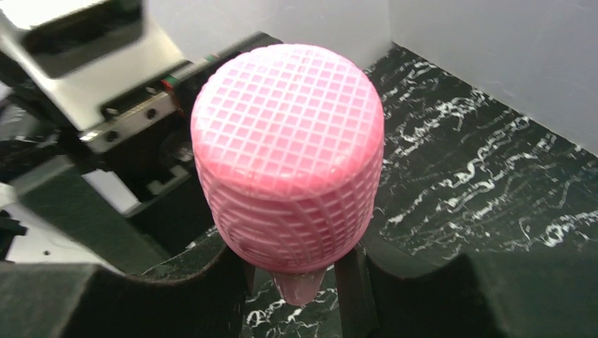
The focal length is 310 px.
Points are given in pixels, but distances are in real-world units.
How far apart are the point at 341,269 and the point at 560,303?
8.2 cm

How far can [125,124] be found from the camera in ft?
0.460

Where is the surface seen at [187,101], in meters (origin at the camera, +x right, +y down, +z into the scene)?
(-0.055, -0.035, 0.149)

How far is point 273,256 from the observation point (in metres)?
0.072

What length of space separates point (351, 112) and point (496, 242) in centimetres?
58.6

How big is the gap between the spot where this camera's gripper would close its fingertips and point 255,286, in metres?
0.503

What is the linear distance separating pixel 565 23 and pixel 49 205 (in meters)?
0.686

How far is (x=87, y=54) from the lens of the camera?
0.410 ft

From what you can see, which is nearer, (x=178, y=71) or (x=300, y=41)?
(x=178, y=71)

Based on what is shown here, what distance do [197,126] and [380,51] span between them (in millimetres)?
934

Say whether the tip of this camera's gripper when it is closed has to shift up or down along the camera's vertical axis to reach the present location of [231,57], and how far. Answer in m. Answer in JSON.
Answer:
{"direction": "up", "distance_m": 0.077}

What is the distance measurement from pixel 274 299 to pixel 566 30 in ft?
2.220

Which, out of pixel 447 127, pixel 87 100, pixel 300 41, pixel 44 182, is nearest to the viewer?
pixel 44 182

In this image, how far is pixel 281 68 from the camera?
2.67 inches

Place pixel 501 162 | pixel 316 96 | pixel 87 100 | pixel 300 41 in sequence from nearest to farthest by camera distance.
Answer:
pixel 316 96 → pixel 87 100 → pixel 501 162 → pixel 300 41

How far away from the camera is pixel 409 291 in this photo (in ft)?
0.157

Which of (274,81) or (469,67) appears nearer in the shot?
(274,81)

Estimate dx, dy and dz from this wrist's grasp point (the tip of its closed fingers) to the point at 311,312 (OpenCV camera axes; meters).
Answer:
(0.023, 0.233, 0.397)

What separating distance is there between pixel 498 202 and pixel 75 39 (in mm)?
643

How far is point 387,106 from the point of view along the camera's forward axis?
2.459ft

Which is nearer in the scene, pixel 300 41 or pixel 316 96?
pixel 316 96

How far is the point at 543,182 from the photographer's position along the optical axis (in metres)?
0.557

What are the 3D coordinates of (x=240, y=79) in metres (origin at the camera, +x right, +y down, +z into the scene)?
(-0.013, -0.020, 0.066)

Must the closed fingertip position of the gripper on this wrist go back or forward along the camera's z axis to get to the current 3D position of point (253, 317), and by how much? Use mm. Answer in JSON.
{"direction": "forward", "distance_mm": 420}

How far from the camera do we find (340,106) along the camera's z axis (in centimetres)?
6.2

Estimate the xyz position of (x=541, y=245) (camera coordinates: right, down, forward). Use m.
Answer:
(0.404, 0.123, 0.505)

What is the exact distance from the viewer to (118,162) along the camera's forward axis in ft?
0.486
